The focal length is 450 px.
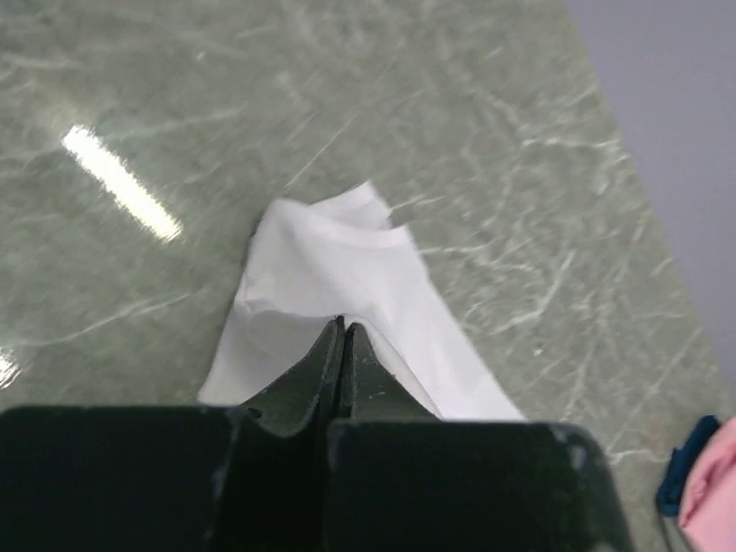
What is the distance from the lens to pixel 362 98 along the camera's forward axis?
14.25 inches

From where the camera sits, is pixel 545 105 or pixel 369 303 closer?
pixel 369 303

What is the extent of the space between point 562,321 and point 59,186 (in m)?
0.484

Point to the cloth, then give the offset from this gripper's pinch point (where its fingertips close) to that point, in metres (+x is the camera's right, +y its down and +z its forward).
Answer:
(344, 276), offset (-0.011, -0.019, 0.198)

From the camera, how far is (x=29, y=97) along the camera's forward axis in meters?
0.249

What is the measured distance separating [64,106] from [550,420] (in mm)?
523

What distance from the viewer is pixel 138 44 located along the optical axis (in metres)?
0.276

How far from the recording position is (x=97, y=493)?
0.099 ft

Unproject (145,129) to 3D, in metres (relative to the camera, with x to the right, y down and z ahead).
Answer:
(-0.139, -0.094, 0.280)

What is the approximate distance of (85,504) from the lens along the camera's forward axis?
30 mm

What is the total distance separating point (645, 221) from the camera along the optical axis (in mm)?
598

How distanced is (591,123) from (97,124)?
50.8 cm

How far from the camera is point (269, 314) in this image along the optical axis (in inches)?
12.75

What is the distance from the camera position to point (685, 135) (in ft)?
1.690

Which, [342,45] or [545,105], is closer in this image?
[342,45]

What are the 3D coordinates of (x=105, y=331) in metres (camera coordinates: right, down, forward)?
(-0.159, 0.032, 0.272)

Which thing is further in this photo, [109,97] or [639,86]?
[639,86]

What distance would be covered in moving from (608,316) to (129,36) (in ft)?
1.863
